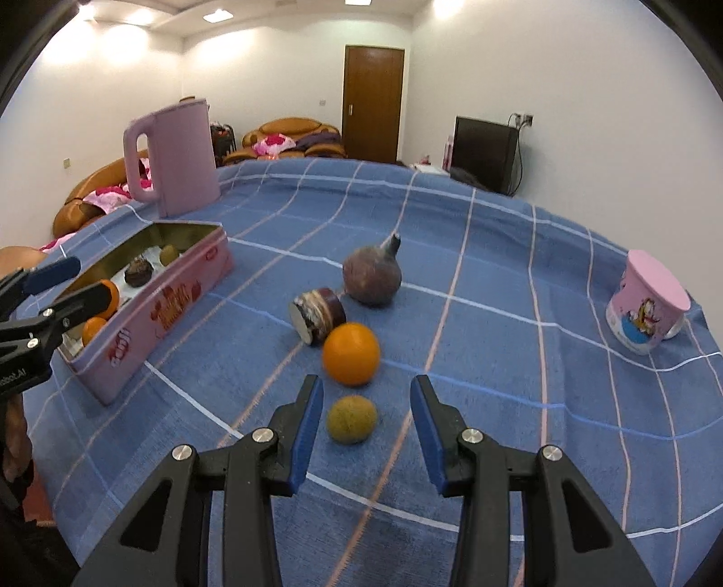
(1) how far the spot at pixel 503,238 from the spot at pixel 375,436
Give it in mm. Digits only.
Solution: 286
(2) please estimate depth for the spot at pixel 534,259
Give it in mm. Digits only.
Solution: 296
(3) Camera distance of the spot at pixel 503,238? Give it in mm. Digits only.
Solution: 310
(4) How far is the spot at pixel 375,436 from where the picture was taken? Give it in mm. Digits only.
Solution: 145
